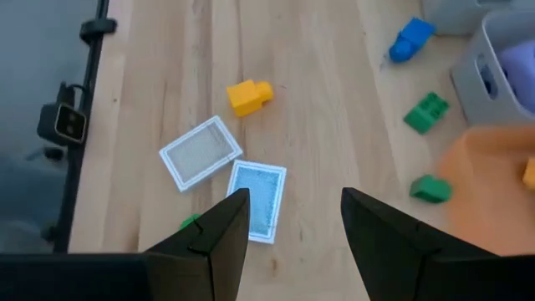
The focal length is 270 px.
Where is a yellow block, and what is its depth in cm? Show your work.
Pixel: (249, 93)
Edges: (231, 103), (271, 89)
Size in pixels = √((271 − 231)² + (103 − 89)²) = 42 px
True size ≈ 5.7 cm
Depth = focal length × true size / size in pixels = 270 × 5.7 / 42 = 36.6 cm
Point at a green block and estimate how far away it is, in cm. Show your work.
Pixel: (428, 112)
Edges: (413, 127), (441, 99)
Size in pixels = √((441 − 413)² + (127 − 99)²) = 40 px
True size ≈ 5.0 cm
Depth = focal length × true size / size in pixels = 270 × 5.0 / 40 = 33.8 cm
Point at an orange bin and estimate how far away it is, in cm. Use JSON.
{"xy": [481, 165], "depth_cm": 33.0}
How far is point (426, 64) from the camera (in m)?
0.383
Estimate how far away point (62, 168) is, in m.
0.411
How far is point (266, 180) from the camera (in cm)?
32.7
